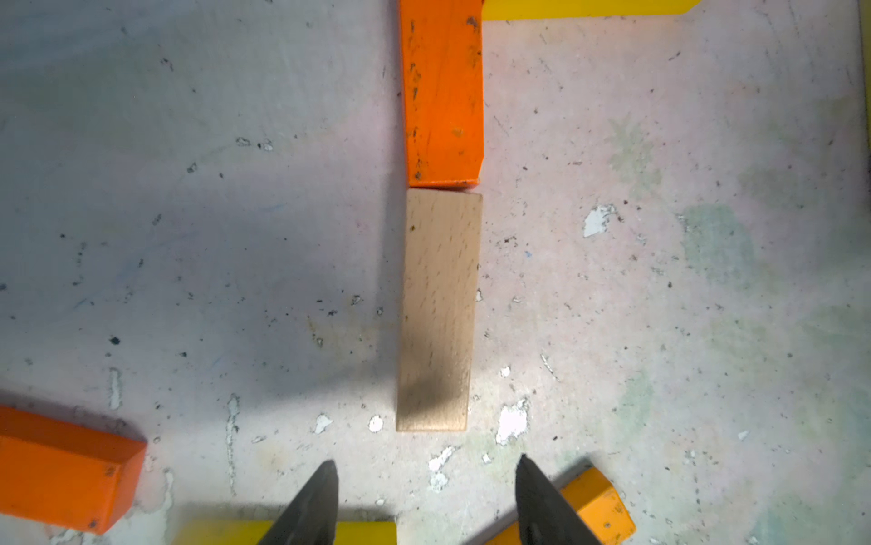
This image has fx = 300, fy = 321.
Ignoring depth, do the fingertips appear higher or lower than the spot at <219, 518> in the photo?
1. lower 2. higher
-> 2. higher
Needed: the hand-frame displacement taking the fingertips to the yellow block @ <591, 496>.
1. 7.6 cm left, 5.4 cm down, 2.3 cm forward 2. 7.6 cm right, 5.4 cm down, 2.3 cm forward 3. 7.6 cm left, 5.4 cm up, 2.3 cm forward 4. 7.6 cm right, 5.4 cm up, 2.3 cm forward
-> 2. 7.6 cm right, 5.4 cm down, 2.3 cm forward
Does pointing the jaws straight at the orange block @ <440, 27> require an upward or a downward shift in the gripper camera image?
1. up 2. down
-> 1. up
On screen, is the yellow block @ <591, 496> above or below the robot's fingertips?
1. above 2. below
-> 2. below
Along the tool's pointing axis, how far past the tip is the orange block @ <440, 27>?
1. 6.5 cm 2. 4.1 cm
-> 1. 6.5 cm
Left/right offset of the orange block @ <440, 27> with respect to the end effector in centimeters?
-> 0.5 cm right
